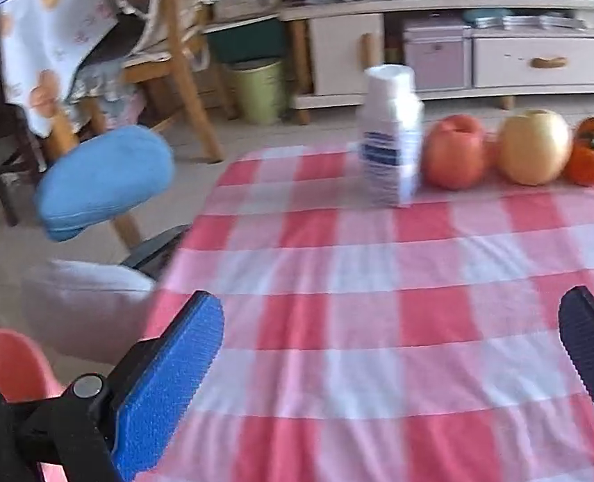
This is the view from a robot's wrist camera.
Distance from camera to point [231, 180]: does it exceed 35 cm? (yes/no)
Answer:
yes
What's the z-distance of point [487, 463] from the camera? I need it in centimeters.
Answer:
22 cm
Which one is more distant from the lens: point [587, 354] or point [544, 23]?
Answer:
point [544, 23]
